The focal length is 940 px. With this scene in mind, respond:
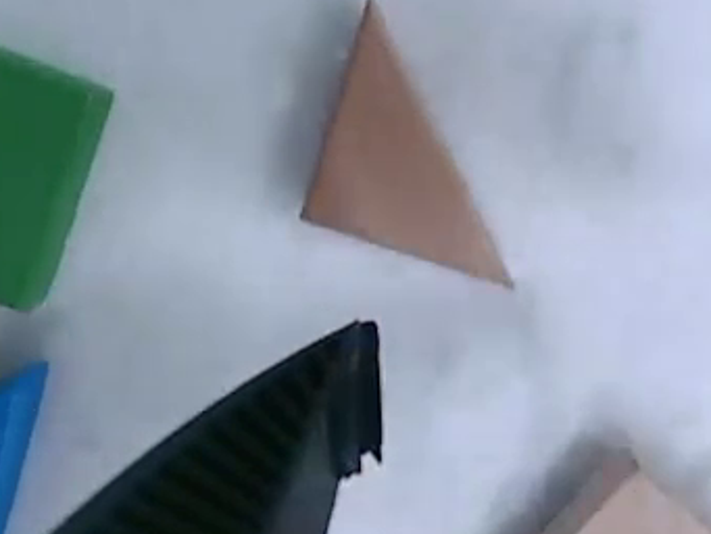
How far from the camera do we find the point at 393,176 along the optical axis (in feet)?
0.45

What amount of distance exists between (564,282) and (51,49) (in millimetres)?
86

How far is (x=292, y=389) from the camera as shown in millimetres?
111

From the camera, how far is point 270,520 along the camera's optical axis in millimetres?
94

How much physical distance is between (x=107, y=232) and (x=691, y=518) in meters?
0.10

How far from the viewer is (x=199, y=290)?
0.15 meters

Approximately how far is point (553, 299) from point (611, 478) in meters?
0.03

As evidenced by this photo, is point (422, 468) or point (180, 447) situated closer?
point (180, 447)

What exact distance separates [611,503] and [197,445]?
7.8 cm

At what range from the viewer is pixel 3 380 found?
5.92 inches

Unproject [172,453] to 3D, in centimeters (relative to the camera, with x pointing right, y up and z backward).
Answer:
(-1.9, -1.9, -10.1)

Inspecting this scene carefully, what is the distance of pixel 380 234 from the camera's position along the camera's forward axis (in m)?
0.14

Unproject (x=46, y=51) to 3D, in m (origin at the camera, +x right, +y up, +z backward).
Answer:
(-0.046, 0.032, -0.142)

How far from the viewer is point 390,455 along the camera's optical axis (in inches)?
6.09

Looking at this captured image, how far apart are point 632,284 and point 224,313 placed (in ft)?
0.21

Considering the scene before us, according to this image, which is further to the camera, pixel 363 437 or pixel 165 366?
pixel 165 366

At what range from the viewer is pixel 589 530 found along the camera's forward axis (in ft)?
0.50

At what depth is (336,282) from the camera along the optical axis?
14.9cm

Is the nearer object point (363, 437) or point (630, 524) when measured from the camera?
point (363, 437)

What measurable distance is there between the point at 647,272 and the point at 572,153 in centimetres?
2.3

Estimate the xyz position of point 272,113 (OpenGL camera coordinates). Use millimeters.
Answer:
(-13, 23, -143)
